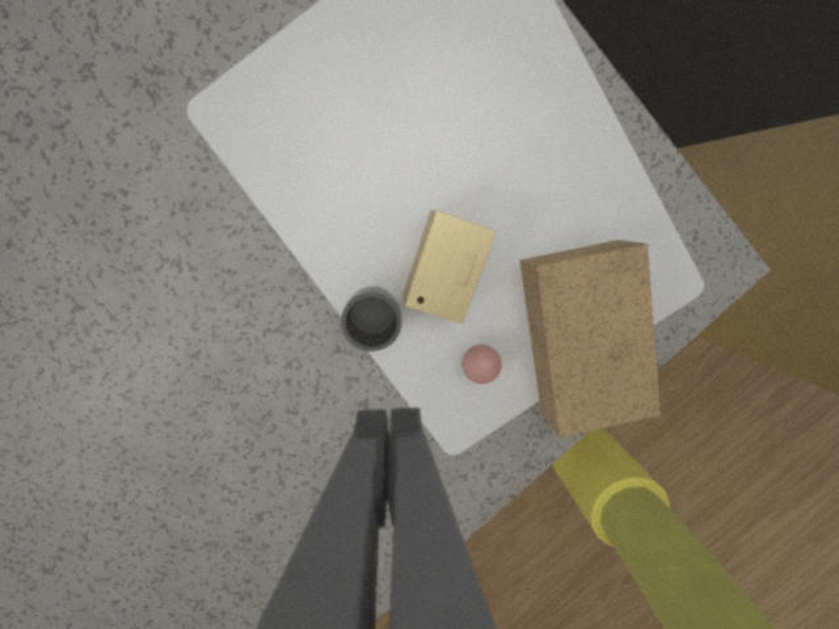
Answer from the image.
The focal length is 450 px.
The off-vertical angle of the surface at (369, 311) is 90°.
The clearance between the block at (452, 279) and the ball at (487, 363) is 0.037 metres.
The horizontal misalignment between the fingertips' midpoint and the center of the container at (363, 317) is 0.050 metres.
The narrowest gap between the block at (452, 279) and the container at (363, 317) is 0.007 metres.
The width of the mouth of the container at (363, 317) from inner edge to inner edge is 0.047 metres.
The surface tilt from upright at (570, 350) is 90°.
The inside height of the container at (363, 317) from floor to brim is 0.041 metres.
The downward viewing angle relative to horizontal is 76°.
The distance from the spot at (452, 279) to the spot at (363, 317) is 0.107 metres.
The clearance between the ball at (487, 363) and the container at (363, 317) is 0.071 metres.
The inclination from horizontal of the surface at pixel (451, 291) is 1°.
